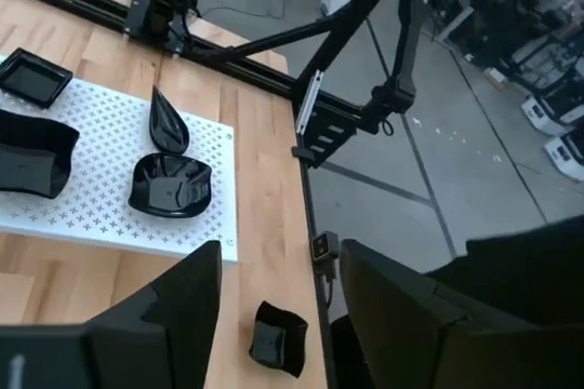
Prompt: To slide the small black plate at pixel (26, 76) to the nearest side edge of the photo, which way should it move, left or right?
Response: left

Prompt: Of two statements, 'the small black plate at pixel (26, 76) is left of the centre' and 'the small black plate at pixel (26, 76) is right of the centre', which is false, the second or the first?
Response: the second

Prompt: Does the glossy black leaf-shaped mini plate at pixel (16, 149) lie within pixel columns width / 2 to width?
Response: no

